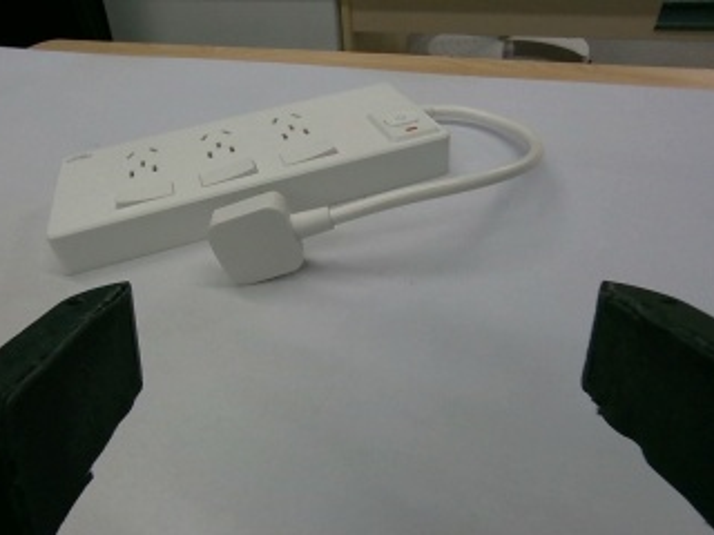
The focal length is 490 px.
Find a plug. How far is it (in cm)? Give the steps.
Location: (255, 232)
Endpoints: (214, 253), (329, 215)
Span in pixels = sqrt((329 - 214)^2 + (253 - 215)^2) = 121 px
Physical span: about 5.2 cm
Distance from the camera = focal length * physical span / span in pixels = 490 * 5.2 / 121 = 21.1 cm
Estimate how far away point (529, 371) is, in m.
0.174
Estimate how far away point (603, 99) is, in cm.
32.5
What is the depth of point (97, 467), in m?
0.163
